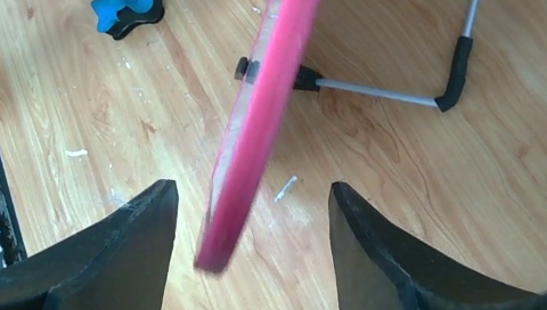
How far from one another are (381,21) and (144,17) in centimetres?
23.3

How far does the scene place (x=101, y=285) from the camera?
0.083 meters

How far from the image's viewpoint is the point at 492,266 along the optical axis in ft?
0.978

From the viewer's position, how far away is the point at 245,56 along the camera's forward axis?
412 millimetres

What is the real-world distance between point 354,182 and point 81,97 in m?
0.318

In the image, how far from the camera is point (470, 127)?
1.032 ft

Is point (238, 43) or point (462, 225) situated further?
point (238, 43)

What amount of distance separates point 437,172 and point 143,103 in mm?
279

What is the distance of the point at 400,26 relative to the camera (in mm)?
345

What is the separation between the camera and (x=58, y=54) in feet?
1.784

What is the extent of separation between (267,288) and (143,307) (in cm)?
27.3

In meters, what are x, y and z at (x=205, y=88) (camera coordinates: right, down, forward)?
(-0.060, -0.059, 0.429)

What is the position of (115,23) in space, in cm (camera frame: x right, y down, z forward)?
(-15.5, -13.0, 47.5)

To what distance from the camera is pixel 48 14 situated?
0.564 metres

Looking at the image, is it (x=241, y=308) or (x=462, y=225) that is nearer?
(x=462, y=225)

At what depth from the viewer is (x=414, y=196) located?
0.327 metres

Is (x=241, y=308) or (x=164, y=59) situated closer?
(x=241, y=308)

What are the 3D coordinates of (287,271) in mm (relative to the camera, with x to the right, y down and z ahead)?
(11, 86, 366)

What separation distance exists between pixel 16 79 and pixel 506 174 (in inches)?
21.17

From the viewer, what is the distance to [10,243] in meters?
0.538

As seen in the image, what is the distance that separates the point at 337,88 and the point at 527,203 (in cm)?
14.3

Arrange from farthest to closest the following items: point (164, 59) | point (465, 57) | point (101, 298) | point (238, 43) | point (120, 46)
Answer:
point (120, 46), point (164, 59), point (238, 43), point (465, 57), point (101, 298)

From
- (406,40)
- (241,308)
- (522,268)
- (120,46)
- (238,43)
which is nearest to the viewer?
(522,268)
